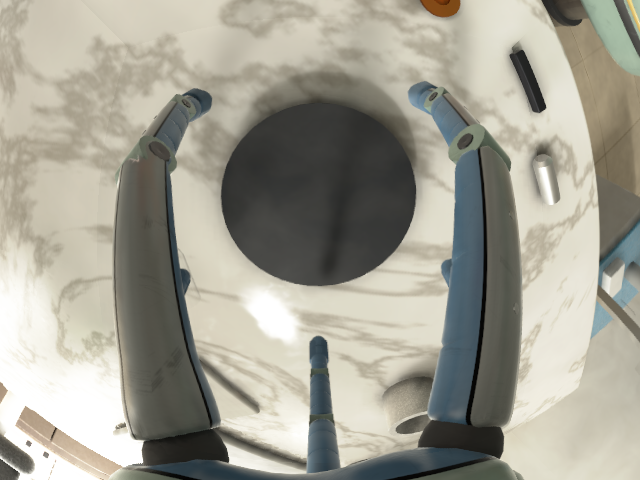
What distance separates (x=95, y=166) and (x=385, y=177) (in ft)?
0.857

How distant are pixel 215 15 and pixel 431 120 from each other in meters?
0.189

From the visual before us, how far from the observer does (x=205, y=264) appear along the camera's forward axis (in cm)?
25.9

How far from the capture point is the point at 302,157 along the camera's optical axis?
189mm

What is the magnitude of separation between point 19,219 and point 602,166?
2320 millimetres

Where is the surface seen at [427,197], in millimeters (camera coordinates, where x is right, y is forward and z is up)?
(94, 235, 37)

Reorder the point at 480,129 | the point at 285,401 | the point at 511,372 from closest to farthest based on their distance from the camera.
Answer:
1. the point at 511,372
2. the point at 480,129
3. the point at 285,401

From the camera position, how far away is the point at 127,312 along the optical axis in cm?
3.9

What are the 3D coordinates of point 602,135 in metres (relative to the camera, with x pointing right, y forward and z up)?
(1.648, 0.984, 0.610)

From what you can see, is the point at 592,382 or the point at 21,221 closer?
the point at 21,221

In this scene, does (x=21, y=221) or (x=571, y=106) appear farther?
(x=21, y=221)

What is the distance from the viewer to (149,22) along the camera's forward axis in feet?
0.493

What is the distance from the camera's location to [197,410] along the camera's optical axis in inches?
1.37

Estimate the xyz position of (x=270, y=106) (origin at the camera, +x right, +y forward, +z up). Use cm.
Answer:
(-3.7, 19.5, 10.0)

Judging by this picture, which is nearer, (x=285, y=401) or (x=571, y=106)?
(x=571, y=106)

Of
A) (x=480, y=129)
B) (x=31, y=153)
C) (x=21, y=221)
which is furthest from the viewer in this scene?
(x=21, y=221)

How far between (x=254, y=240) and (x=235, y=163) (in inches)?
2.47

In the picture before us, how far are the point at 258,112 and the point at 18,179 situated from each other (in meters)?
0.315

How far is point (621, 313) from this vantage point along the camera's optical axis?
0.597 metres

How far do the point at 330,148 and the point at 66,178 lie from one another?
0.881 ft

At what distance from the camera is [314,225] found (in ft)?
0.700

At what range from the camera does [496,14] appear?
15.3 centimetres

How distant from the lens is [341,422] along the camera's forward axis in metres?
0.429
